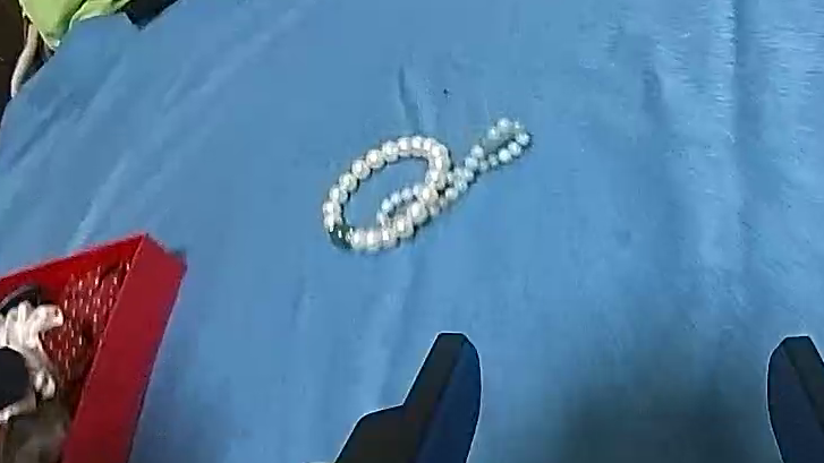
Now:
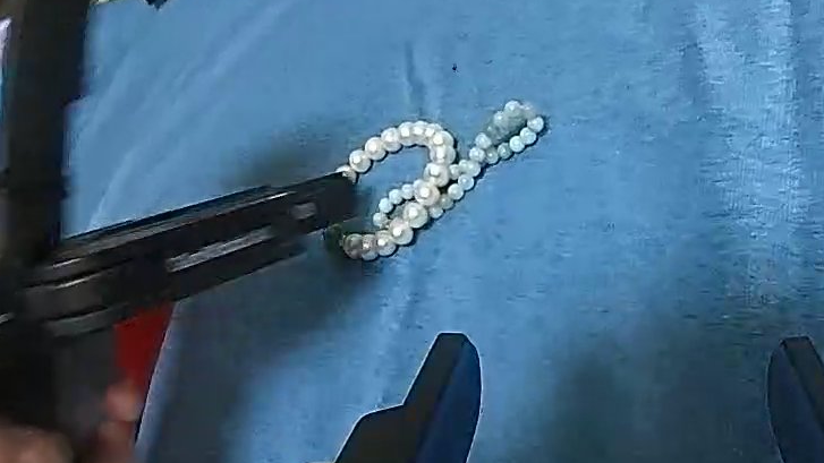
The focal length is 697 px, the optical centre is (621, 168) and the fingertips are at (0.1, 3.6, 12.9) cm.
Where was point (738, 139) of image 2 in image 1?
[691, 152]
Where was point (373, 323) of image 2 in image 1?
[370, 319]
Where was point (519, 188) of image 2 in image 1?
[507, 193]
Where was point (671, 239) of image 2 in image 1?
[635, 241]
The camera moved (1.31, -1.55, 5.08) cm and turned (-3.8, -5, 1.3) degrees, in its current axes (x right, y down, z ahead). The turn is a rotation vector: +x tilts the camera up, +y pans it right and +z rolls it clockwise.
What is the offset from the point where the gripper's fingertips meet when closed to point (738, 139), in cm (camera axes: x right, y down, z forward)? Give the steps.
In image 1: (691, 152)
Lens distortion: small
With the camera's turn undone = (691, 152) rotated by (3.8, 5, -1.3) degrees = (753, 103)
Parallax in y = 103 - 139 = -36 px
Pixels from centre = 103 - 168 = -65 px
Depth = (focal length · move down - pixels from centre · move ahead) / parallax = (697 · (-1.55) - (-65) · 5.08) / (-36) = (-1080.35 - (-330.2)) / (-36) = -750.15 / (-36) = 20.8 cm
Right of the camera = (x - centre x) · depth / focal length = (738 - 621) · 20.8 / 697 = 3.5 cm
Down from the camera = (y - centre y) · depth / focal length = (139 - 168) · 20.8 / 697 = -0.9 cm
From the fingertips = (right, down, depth) - fingertips = (3.5, -0.9, 20.8) - (0.1, 3.6, 12.9) = (3.4, -4.5, 7.9) cm
Between the fingers? no
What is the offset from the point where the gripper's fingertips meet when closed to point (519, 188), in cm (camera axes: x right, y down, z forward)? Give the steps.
In image 1: (507, 193)
Lens distortion: small
With the camera's turn undone = (507, 193) rotated by (3.8, 5, -1.3) degrees = (569, 149)
Parallax in x = 569 - 519 = 50 px
Pixels from centre = 569 - 621 = -52 px
Depth = (focal length · move right - pixels from centre · move ahead) / parallax = (697 · 1.31 - (-52) · 5.08) / 50 = (913.07 - (-264.16)) / 50 = 1177.23 / 50 = 23.5 cm
Right of the camera = (x - centre x) · depth / focal length = (519 - 621) · 23.5 / 697 = -3.4 cm
Down from the camera = (y - centre y) · depth / focal length = (188 - 168) · 23.5 / 697 = 0.7 cm
From the fingertips = (right, down, depth) - fingertips = (-3.4, 0.7, 23.5) - (0.1, 3.6, 12.9) = (-3.5, -2.9, 10.6) cm
Between the fingers? no
